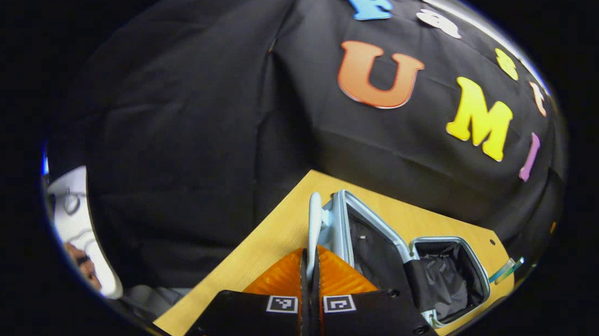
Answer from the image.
1. Which one is closer up, the wooden worktop seen at (269, 238) or pixel (171, 246)?
the wooden worktop seen at (269, 238)
2. Give me the range from the camera to pixel (405, 130).
approx. 509mm
3. Of the two, pixel (215, 260) and pixel (255, 67), which one is farther back?
pixel (215, 260)
4. Is pixel (424, 219) nearer than 200mm to the camera or not? Yes or no?
no
5. Which is at a greater distance from the camera, pixel (231, 168) or pixel (293, 200)?
pixel (231, 168)
6. dist pixel (255, 67) to the wooden worktop seen at (269, 238)?
approx. 628mm
